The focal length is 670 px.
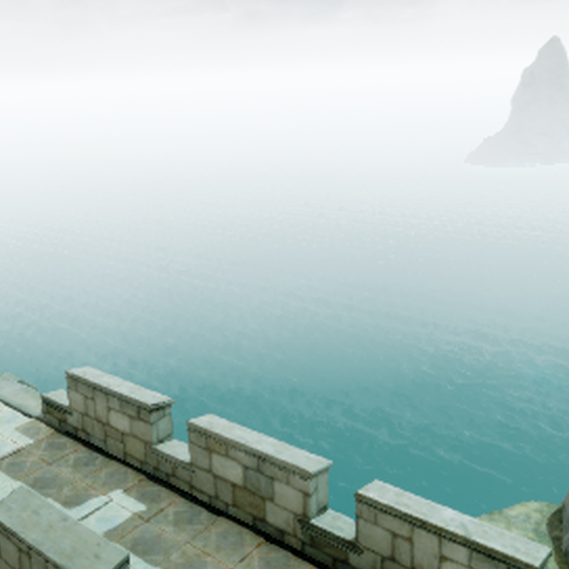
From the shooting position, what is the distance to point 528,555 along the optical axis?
28.9 ft

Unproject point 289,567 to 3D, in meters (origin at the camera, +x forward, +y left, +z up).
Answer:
(10.29, 0.05, -4.10)

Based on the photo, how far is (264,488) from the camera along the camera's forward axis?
10.7 metres

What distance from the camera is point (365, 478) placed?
64223 millimetres

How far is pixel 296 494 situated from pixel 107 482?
3.70 m

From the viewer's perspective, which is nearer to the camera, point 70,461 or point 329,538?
point 329,538

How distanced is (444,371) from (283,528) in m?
76.2

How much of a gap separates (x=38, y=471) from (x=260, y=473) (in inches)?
175

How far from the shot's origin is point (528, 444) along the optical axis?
70.0 metres

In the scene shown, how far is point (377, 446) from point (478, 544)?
5987 centimetres

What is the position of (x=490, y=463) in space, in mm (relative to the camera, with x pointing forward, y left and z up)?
(69241, -18241, -16550)

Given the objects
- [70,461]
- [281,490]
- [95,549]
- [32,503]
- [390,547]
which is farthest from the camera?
[70,461]

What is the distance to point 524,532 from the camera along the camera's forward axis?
1910cm

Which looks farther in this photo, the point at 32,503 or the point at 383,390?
the point at 383,390

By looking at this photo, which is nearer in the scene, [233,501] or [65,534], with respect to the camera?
[65,534]

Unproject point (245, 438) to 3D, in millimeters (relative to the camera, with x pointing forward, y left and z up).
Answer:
(10986, 726, -2446)

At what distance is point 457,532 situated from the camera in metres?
9.06

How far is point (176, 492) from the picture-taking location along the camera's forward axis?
11.8 m

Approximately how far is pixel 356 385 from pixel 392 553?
74624 mm

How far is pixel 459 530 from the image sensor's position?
9124mm

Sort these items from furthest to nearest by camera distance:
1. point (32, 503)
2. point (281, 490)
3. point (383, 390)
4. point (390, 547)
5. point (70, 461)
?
point (383, 390), point (70, 461), point (281, 490), point (390, 547), point (32, 503)

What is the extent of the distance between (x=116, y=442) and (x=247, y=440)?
313 centimetres

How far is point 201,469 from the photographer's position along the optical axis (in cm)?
1140
